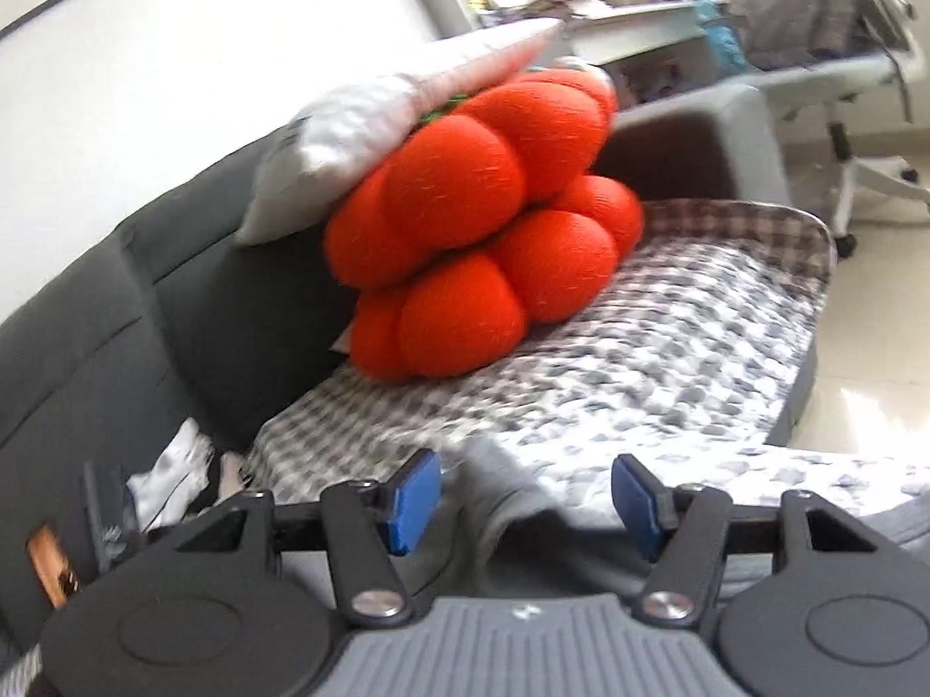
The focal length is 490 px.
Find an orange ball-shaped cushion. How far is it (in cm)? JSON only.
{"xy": [554, 256], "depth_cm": 44.7}
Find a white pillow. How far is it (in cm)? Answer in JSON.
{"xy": [344, 134], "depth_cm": 40.1}
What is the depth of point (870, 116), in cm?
136.1
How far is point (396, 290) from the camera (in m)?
0.51
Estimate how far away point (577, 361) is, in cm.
41.2
